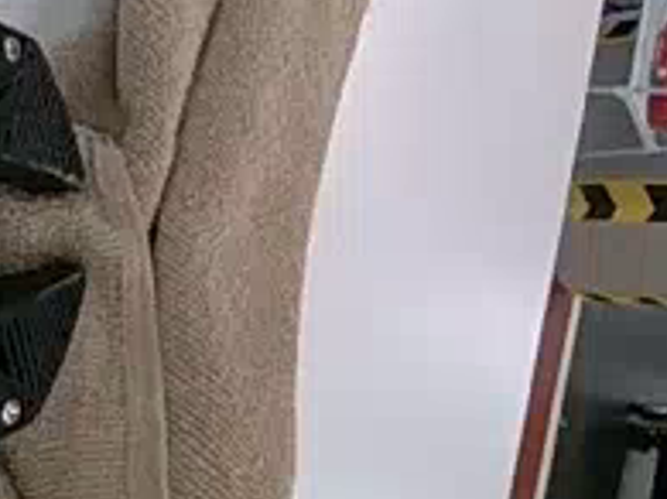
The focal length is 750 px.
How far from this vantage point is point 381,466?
14.86 inches

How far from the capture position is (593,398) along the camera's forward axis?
11.170 ft

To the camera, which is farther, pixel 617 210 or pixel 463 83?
pixel 617 210

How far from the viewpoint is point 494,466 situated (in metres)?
0.486

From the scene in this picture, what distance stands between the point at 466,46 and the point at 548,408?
2.701 metres

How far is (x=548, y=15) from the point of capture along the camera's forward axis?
537 millimetres

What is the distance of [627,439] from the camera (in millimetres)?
3906

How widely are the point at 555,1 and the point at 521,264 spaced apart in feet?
0.666

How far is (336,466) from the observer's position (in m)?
0.346

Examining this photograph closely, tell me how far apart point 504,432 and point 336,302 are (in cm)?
21.4

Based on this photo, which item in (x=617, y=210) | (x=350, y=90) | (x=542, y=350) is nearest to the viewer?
(x=350, y=90)

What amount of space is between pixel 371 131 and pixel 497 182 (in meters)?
0.146

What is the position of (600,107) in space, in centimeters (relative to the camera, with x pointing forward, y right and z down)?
(230.6, 83.5, -44.6)

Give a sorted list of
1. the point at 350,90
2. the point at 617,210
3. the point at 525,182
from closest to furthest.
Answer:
1. the point at 350,90
2. the point at 525,182
3. the point at 617,210

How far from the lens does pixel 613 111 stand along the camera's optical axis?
227.7cm

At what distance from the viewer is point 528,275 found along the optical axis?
519 mm

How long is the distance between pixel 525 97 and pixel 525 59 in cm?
2.6

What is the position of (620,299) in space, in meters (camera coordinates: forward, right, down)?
(2.804, 1.085, 0.186)

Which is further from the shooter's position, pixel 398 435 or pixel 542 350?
pixel 542 350

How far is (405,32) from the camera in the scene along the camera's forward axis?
15.13 inches

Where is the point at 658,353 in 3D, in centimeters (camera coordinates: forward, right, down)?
(440.3, 192.6, 61.7)

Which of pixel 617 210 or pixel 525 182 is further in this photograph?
pixel 617 210

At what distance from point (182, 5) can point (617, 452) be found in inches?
156.14
